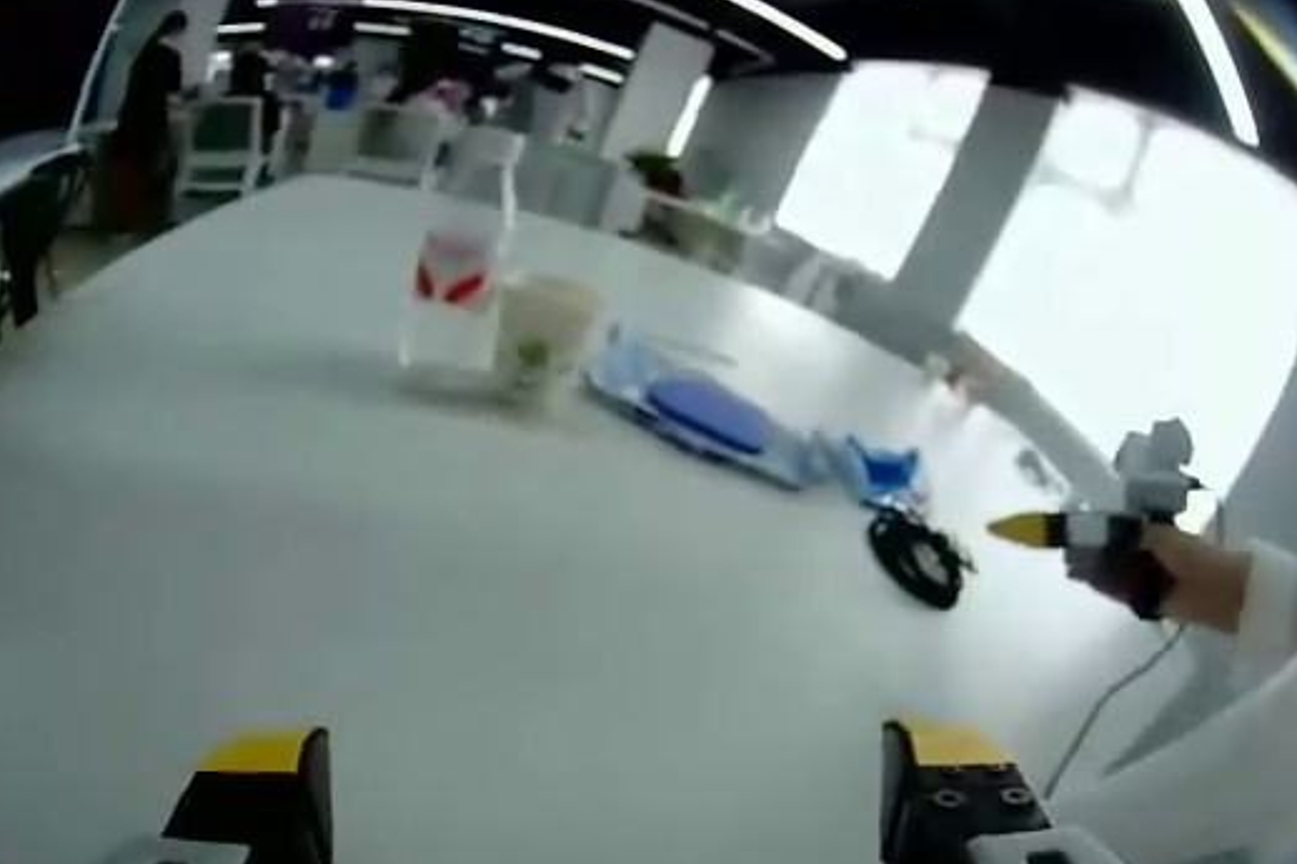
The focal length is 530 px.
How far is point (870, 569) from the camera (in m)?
0.360
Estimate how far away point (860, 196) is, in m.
2.902
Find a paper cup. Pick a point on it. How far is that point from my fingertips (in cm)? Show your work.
Where the fingertips would meet: pixel (579, 711), depth ≈ 12.4 cm
Paper cup: pixel (547, 314), depth ≈ 31.7 cm
Ahead = object depth - fingertip depth = 31.7 - 12.4 = 19.3 cm
Right of the fingertips ≈ -2.4 cm
Down from the fingertips ≈ -17.1 cm
Total distance = √(ahead² + right² + down²) = √(19.3² + (-2.4)² + (-17.1)²) = 25.9 cm
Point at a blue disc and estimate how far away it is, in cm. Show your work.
Position in the image: (692, 401)
Opposite edges: (653, 382), (770, 440)
Span in pixels = √((770 - 653)² + (440 - 382)²) = 131 px
Actual span ≈ 11.2 cm
Distance from the camera = focal length × actual span / span in pixels = 530 × 11.2 / 131 = 45.3 cm
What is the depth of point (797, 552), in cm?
34.3
